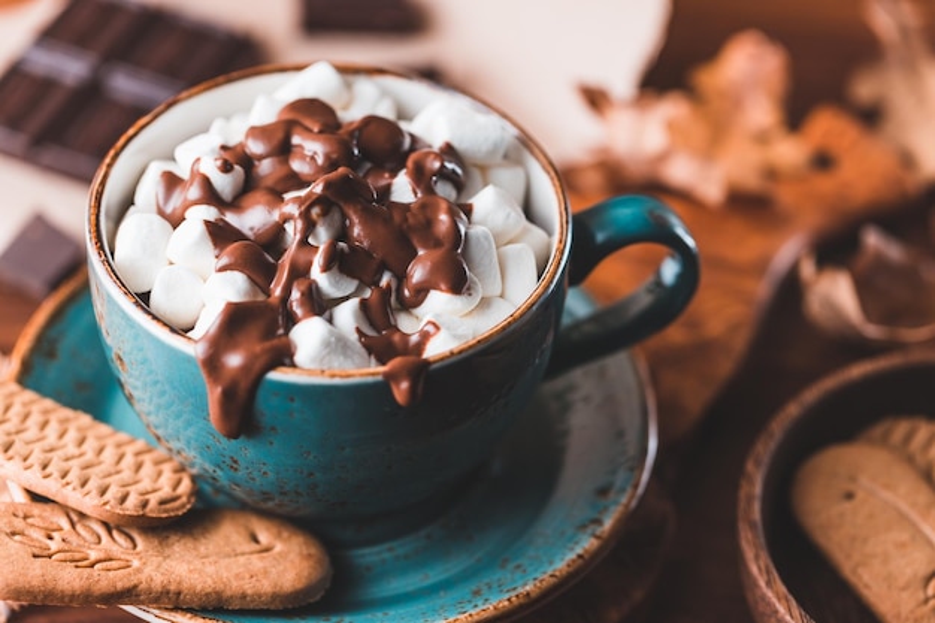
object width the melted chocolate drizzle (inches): 2.2
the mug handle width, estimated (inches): 1.1
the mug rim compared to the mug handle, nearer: mug rim
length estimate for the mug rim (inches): 3.8
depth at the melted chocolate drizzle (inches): 14.0
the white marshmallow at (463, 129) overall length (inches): 0.8
